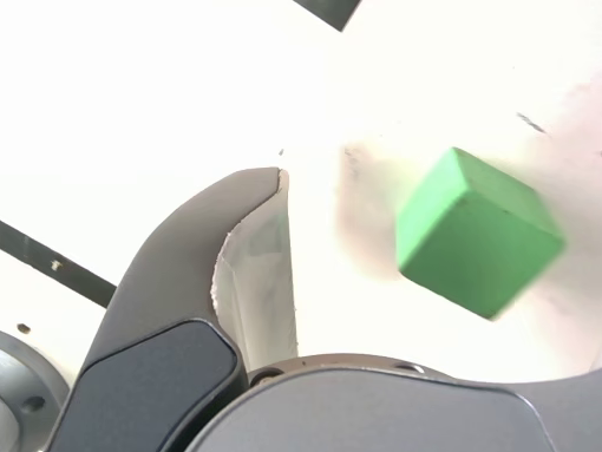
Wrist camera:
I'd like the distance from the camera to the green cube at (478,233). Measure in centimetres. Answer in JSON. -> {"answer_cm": 15.2}
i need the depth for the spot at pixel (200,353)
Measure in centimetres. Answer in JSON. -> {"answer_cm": 6.8}
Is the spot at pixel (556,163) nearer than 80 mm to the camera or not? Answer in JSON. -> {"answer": false}
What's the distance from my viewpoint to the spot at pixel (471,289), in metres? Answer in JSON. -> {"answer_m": 0.162}
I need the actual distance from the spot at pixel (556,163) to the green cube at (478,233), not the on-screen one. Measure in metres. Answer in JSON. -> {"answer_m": 0.054}
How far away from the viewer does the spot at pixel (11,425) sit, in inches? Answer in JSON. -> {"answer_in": 10.9}
